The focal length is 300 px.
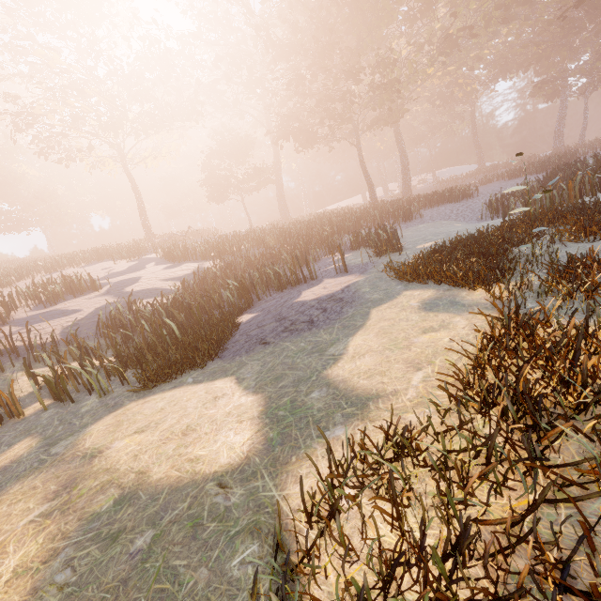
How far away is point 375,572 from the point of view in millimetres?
1934

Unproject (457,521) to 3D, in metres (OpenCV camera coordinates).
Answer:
(1.07, 1.50, 2.04)

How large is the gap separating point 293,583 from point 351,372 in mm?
2734

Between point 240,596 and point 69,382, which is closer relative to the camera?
point 240,596

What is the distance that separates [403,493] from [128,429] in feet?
15.0

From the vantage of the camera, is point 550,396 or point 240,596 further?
point 550,396

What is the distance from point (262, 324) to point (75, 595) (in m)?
6.29

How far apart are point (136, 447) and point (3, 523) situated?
153 centimetres

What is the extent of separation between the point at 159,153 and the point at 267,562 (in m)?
43.4

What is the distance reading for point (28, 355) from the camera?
8195 mm

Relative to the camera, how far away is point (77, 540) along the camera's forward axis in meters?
3.04

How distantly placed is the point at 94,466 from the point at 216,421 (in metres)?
1.78

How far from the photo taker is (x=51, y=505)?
370cm

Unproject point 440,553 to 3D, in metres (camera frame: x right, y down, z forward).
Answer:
(0.91, 1.64, 1.95)

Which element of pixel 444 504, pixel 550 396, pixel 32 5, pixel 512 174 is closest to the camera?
pixel 444 504

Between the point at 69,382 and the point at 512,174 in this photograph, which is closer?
the point at 69,382

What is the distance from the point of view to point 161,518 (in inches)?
117

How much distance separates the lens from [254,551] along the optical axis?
7.82 feet

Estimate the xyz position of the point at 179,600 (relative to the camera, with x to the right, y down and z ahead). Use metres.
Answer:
(-0.89, 2.20, 2.21)

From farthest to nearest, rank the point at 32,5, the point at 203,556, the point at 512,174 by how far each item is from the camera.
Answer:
the point at 512,174 > the point at 32,5 > the point at 203,556

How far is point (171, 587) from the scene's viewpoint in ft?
7.59

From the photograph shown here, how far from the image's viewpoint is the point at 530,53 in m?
44.2

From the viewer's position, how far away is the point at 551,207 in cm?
1027
